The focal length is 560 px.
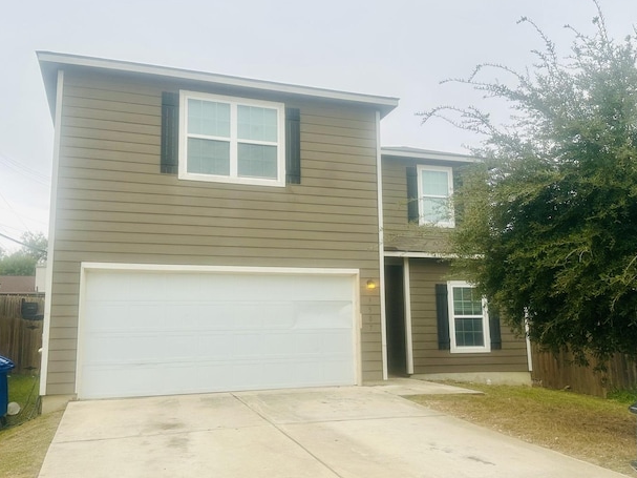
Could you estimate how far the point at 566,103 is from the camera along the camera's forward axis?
6.30 m

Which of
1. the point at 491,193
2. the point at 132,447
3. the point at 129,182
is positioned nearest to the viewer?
the point at 132,447

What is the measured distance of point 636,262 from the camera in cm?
539

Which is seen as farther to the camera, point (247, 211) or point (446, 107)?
point (247, 211)

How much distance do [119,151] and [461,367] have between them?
788 cm

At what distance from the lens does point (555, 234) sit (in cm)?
604

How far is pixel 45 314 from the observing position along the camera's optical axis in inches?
319

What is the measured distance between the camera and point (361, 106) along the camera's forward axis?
33.6ft

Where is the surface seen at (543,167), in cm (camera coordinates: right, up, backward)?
(249, 79, -622)

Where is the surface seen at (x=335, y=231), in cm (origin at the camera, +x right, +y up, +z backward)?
(29, 13, -973)

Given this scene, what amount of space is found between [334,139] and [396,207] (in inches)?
108

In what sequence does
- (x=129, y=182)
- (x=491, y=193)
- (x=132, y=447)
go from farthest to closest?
1. (x=129, y=182)
2. (x=491, y=193)
3. (x=132, y=447)

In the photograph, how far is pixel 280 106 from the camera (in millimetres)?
9743

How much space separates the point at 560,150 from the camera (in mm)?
6209

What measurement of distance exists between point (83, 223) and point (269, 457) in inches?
199

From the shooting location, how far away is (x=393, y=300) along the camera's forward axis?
40.9 ft

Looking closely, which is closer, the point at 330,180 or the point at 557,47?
the point at 557,47

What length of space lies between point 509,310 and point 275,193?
4361mm

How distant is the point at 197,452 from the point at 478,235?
12.9ft

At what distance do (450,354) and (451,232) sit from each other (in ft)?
16.9

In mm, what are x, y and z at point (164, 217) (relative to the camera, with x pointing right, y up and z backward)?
(-2402, 327, -8790)

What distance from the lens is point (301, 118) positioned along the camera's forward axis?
32.3 ft

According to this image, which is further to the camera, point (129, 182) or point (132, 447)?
point (129, 182)
